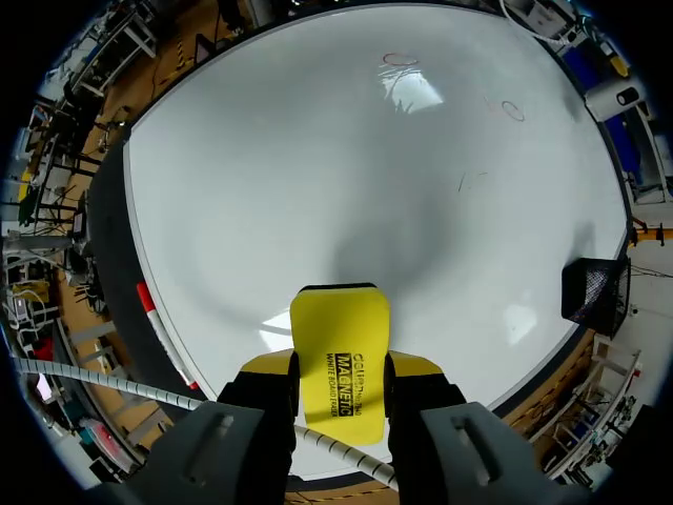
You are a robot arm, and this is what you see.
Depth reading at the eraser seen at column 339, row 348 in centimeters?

About 9.5 centimetres

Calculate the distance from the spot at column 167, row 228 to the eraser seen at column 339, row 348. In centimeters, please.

About 21.8 centimetres

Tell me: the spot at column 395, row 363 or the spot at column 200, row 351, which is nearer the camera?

The spot at column 395, row 363

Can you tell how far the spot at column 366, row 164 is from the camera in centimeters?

About 17.7 centimetres

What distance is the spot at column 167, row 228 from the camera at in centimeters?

About 18.3 centimetres

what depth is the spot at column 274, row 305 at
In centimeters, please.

About 18.4 centimetres

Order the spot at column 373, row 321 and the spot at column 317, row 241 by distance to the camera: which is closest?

The spot at column 373, row 321

